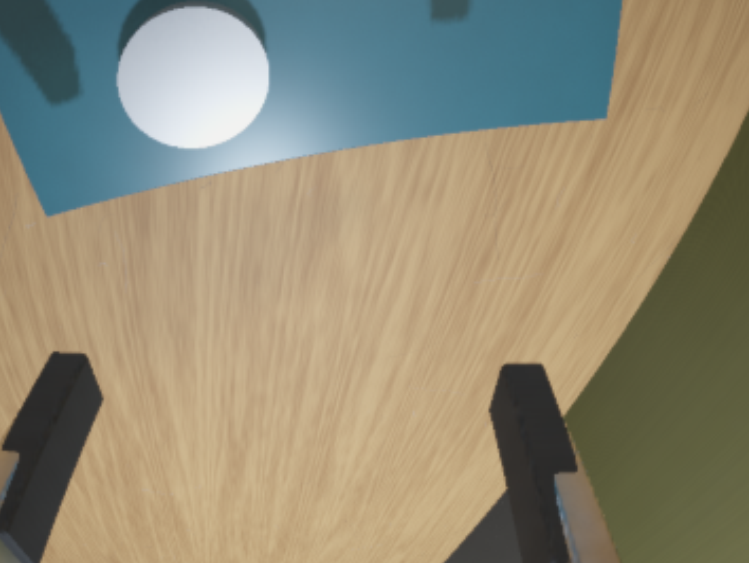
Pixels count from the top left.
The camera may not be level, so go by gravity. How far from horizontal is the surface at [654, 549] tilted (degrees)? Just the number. 90
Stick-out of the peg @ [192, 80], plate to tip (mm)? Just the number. 8
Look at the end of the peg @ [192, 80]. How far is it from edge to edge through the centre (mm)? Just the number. 36
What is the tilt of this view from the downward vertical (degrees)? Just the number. 43
